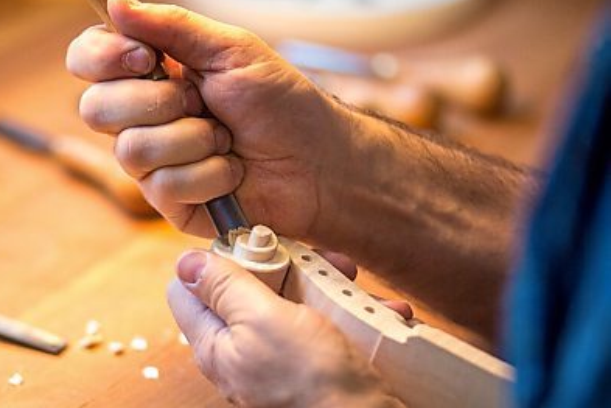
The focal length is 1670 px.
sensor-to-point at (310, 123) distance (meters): 0.943
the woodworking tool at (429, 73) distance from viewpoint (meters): 1.256
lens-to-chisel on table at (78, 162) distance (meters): 1.131
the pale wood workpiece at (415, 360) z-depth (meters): 0.841
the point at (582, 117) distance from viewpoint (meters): 0.729
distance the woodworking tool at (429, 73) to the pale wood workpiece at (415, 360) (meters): 0.459
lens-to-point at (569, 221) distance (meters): 0.736
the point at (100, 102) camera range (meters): 0.906
